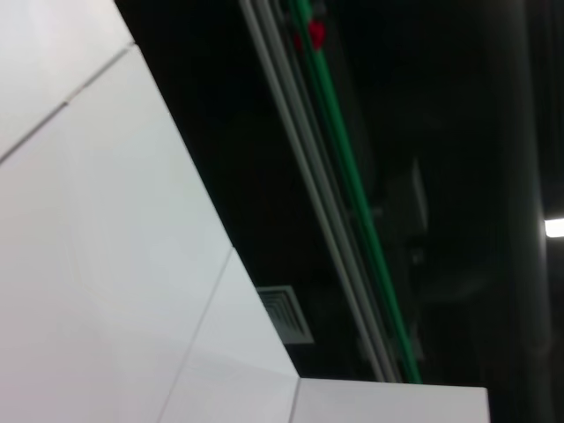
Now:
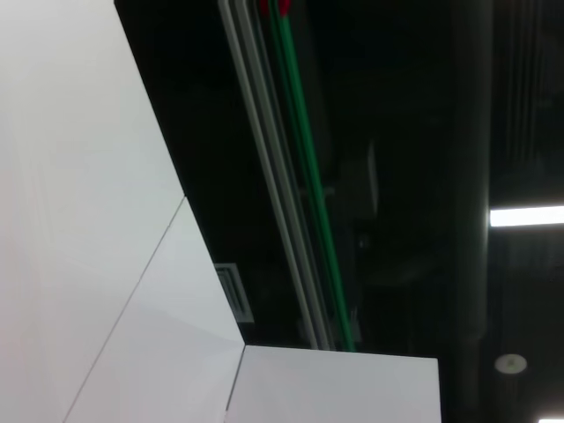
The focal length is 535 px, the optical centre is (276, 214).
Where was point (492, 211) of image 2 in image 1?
[546, 222]
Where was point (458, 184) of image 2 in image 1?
[509, 196]
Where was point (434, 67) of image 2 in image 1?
[473, 83]
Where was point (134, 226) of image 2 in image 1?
[189, 285]
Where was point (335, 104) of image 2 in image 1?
[376, 127]
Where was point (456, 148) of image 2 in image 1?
[503, 160]
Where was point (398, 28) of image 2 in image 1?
[434, 49]
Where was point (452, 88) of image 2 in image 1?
[494, 102]
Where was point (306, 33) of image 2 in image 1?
[342, 63]
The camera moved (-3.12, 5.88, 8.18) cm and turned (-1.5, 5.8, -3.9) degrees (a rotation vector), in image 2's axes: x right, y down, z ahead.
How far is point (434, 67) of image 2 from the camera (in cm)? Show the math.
Same point in image 1: (473, 83)
Lens distortion: small
Corrected for the turn = (473, 83) rotated by (1.5, -5.8, 3.9) degrees = (423, 84)
Parallax in y = 84 - 67 = 17 px
Pixels from centre = 84 - 214 = -130 px
Depth = (focal length * move down - pixels from centre * move ahead) / parallax = (535 * 5.88 - (-130) * 8.18) / 17 = (3145.8 - (-1063.4)) / 17 = 4209.2 / 17 = 247.6 cm
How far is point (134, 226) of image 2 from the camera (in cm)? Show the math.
Same point in image 1: (189, 285)
Lens distortion: small
Corrected for the turn = (189, 285) rotated by (1.5, -5.8, 3.9) degrees = (128, 264)
Parallax in y = 264 - 226 = 38 px
Pixels from centre = 264 - 214 = 50 px
Depth = (focal length * move down - pixels from centre * move ahead) / parallax = (535 * 5.88 - 50 * 8.18) / 38 = (3145.8 - 409) / 38 = 2736.8 / 38 = 72.0 cm
